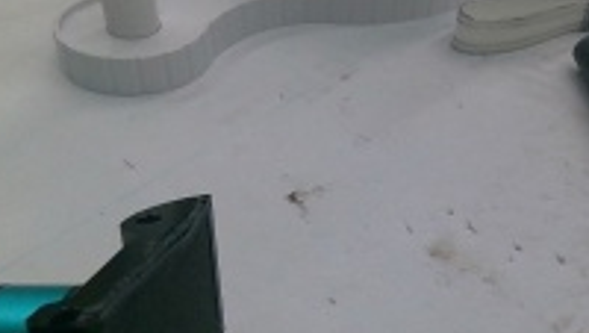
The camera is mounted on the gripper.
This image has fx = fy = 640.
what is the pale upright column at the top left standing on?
it's standing on a pale base with a curvy, ribbed edge.
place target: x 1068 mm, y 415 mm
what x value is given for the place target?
the x value for the place target is 1068 mm.
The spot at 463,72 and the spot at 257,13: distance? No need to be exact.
roughly 94mm
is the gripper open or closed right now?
can't tell from this view
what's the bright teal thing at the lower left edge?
looks like a tube or rod
